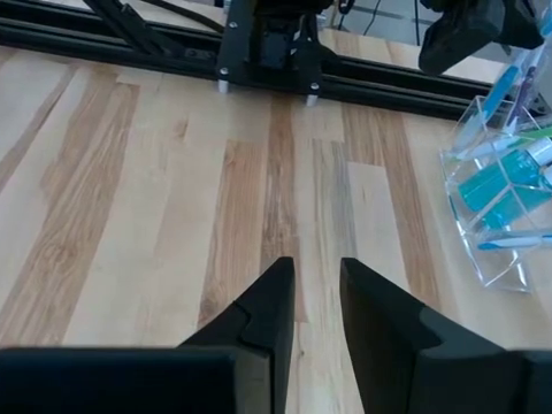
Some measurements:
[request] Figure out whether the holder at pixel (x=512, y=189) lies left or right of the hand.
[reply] Right
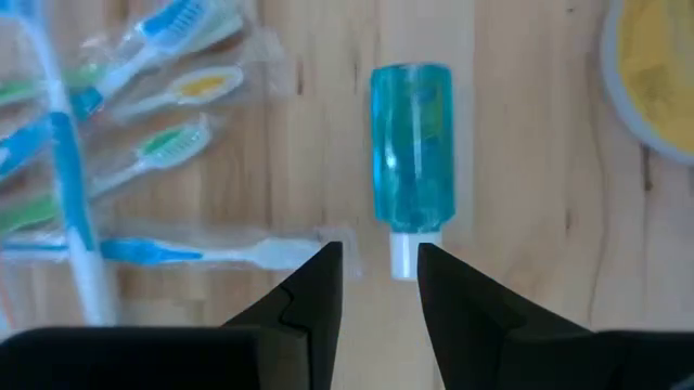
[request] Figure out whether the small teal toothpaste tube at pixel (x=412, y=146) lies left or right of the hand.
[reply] Right
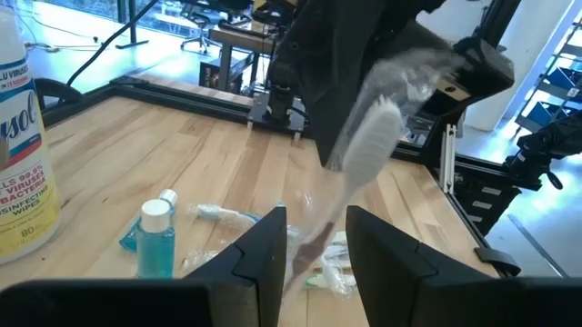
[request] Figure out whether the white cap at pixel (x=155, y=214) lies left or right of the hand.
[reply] Left
